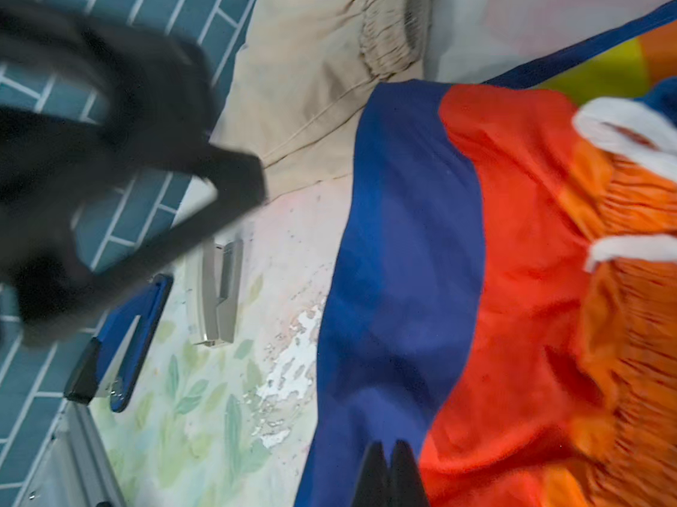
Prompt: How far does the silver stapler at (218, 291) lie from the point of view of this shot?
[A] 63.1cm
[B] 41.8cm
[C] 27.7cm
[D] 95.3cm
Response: B

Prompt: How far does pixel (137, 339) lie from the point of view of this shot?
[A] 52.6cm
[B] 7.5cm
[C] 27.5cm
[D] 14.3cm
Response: A

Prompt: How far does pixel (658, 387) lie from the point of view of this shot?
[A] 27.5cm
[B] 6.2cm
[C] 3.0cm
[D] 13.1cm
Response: D

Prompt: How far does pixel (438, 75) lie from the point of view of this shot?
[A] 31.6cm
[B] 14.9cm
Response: A

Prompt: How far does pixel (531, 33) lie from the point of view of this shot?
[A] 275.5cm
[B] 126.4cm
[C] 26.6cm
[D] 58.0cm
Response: C

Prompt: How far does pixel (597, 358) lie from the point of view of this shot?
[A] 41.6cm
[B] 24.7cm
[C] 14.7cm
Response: C

